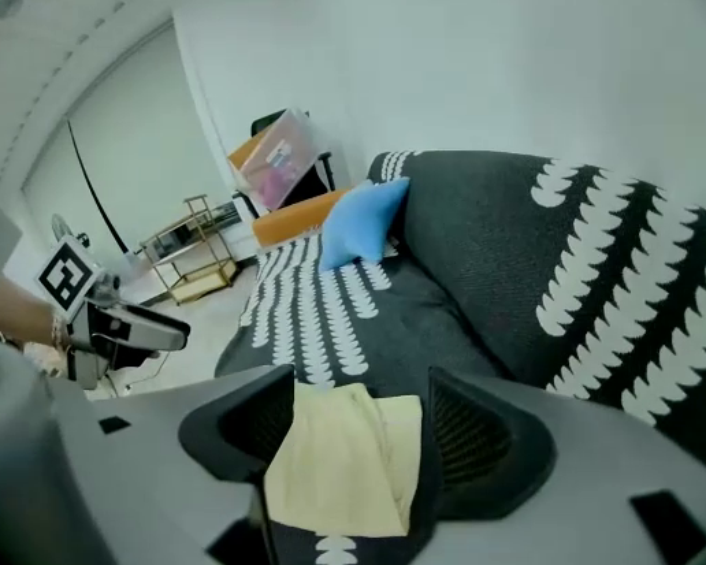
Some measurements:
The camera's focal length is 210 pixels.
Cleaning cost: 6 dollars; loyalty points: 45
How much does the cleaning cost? 6 dollars
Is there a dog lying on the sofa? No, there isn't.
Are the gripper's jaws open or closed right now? They are open.
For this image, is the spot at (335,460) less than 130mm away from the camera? no
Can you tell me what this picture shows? A gripper with its jaws apart is over a dark sofa with a white leaf-like pattern, with a pale yellow cloth between the jaws, a blue pillow further back, and another hand-held gripper off to the left.
